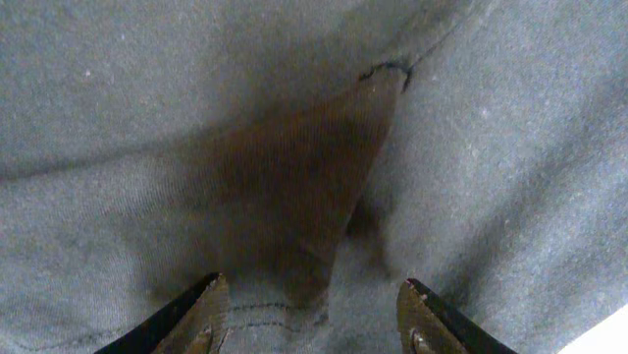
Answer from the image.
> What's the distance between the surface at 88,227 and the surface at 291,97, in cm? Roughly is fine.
8 cm.
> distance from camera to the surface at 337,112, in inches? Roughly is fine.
4 in.
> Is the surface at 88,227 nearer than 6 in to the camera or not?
Yes.
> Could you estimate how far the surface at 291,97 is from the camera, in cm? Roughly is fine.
10 cm.
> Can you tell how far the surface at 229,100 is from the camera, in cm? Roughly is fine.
10 cm.
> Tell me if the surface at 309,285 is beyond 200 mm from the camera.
No.
